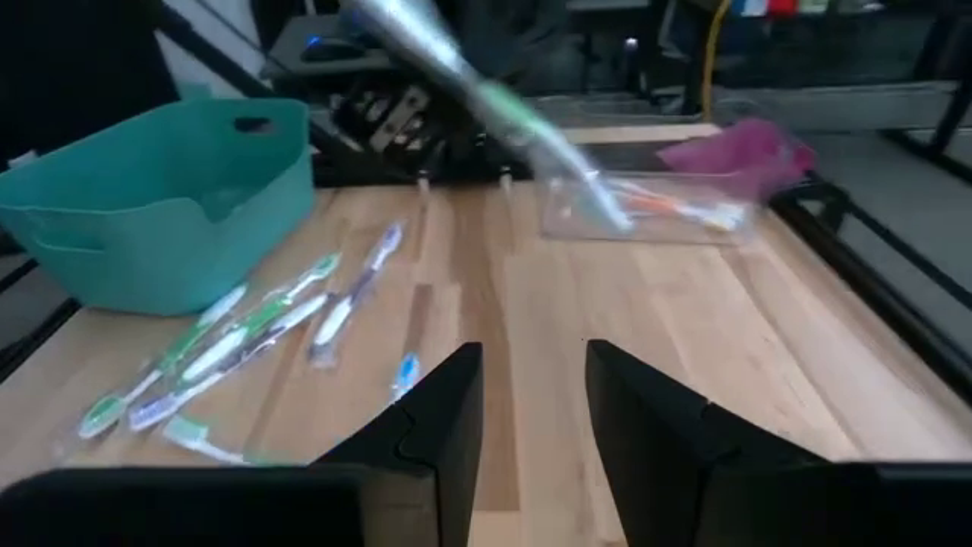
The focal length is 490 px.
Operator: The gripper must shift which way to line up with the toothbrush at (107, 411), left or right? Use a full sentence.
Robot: To bring the tool in line with the toothbrush at (107, 411), nudge it left.
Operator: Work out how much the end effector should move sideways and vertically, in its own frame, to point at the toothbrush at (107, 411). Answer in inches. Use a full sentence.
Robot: The sideways and vertical offset from the gripper's axis to the toothbrush at (107, 411) is 11.2 in to the left and 6.1 in down.
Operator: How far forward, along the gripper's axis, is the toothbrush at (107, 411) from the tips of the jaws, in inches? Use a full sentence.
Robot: Counting only the direction the gripper points, the toothbrush at (107, 411) is ahead of the jaw tips by 7.5 in.
